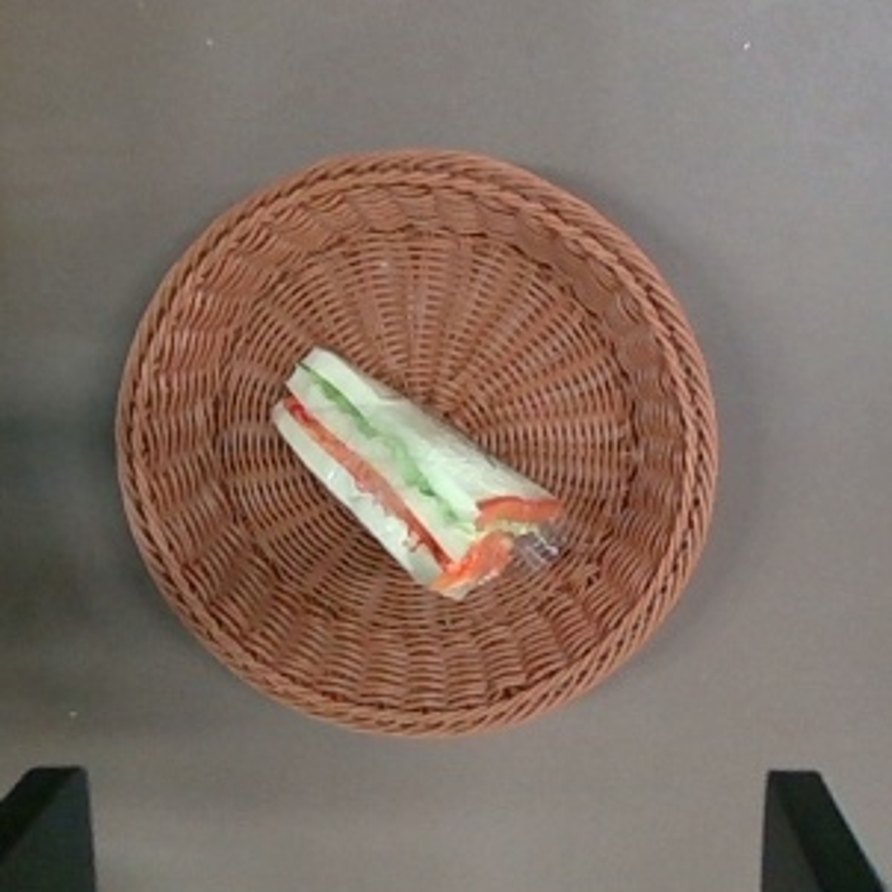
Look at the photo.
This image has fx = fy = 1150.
If you resized a life-size image of the sandwich to match the actual dimensions of the basket at (220, 553), would you be shrinking it?
Answer: no
If the length of the basket at (220, 553) is found by multiplying the length of the sandwich by some factor, would a factor smaller than 1 be wrong?
Answer: yes
